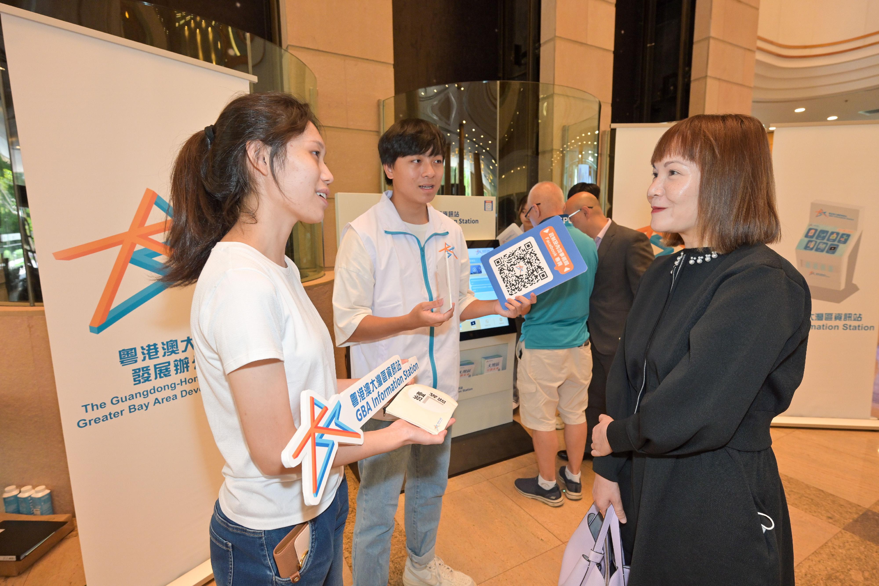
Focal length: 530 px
Query: Straight-line distance, the man in dark suit @ (x=608, y=288) to the man in teal polo shirt @ (x=557, y=363)? Write numbers in words.
Result: fifty-three centimetres
Query: Report the depth value at the man in teal polo shirt @ (x=557, y=363). Write numbers in words.
Result: two hundred sixty-one centimetres
Query: How far away does the glass panel @ (x=506, y=137) sit from the point where this was shot? Write numbers in words.
Result: three hundred twenty-nine centimetres
Query: Estimate the actual length of the man in teal polo shirt @ (x=557, y=363). Write numbers in words.
Result: one hundred fifty-nine centimetres
Query: Judging by the image, how wide do you think the white booklet @ (x=423, y=408) is? Write numbers in words.
Result: ten centimetres
Query: So how long's the man in dark suit @ (x=608, y=288)? Write numbers in words.
Result: one hundred forty-five centimetres
Query: Which sits in front relative to the camera, the white booklet @ (x=423, y=408) or the man in dark suit @ (x=608, y=288)?
Result: the white booklet
